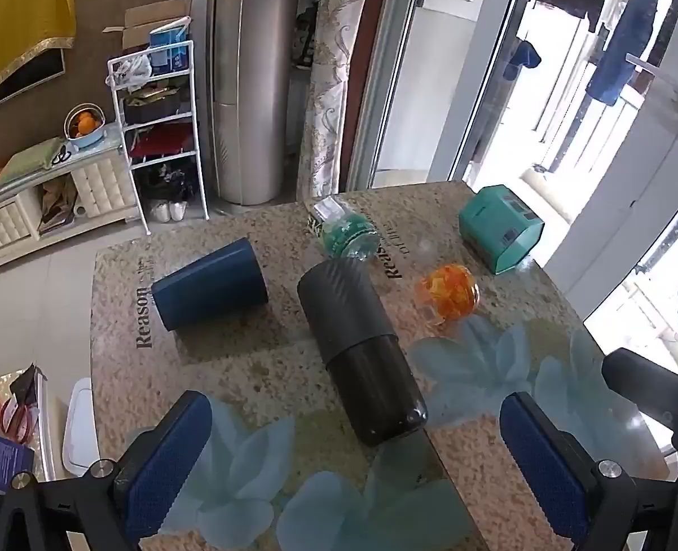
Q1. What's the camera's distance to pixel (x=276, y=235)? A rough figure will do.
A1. 48 cm.

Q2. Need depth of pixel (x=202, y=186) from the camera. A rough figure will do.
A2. 145 cm.

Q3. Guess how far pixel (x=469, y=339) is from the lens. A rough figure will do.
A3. 40 cm.

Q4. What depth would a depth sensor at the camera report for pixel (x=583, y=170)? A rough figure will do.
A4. 201 cm.

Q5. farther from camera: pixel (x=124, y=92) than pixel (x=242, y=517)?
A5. Yes.

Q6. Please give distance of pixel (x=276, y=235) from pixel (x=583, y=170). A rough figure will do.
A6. 253 cm.

